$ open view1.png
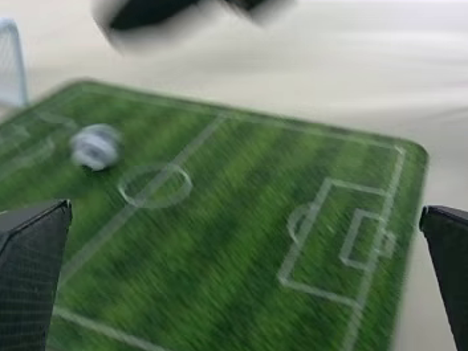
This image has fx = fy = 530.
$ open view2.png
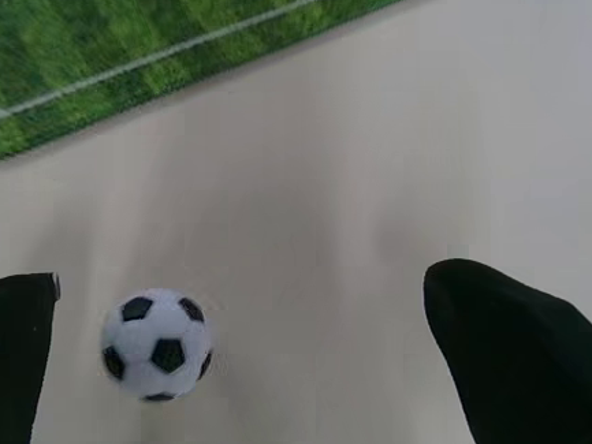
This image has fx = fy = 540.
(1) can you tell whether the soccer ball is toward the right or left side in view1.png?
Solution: Left
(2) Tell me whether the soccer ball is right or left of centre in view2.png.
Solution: Left
